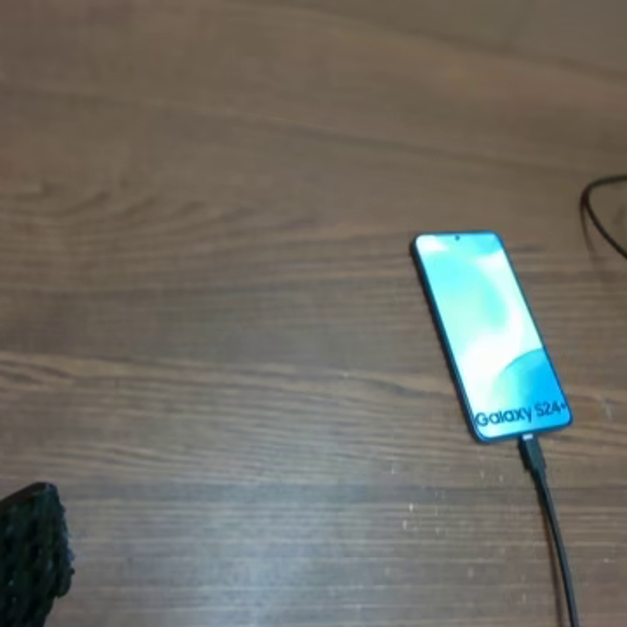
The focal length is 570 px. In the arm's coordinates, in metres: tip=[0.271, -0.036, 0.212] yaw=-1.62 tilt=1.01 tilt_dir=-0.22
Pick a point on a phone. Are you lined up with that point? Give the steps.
Phone: at (502, 368)
Where the gripper would land if it went straight down: (212, 599)
Error right in the image ~ 0.175 m
Error up in the image ~ 0.145 m
Image right, in the arm's axes = (cos(yaw), sin(yaw)) = (cos(-1.62), sin(-1.62)) = (-0.049, -0.999)
Image up, in the arm's axes = (-sin(yaw), cos(yaw)) = (0.999, -0.049)
Move = error right * image right + error up * image up = 0.175 * (-0.049, -0.999) + 0.145 * (0.999, -0.049) = (0.136, -0.182) m
New position = tip + move = (0.271, -0.036) + (0.136, -0.182) = (0.407, -0.218) m
Length of the move = sqrt(0.136**2 + (-0.182)**2) = 0.227 m
Lined up (within 0.02 m)? 0.227 >= 0.02, so no
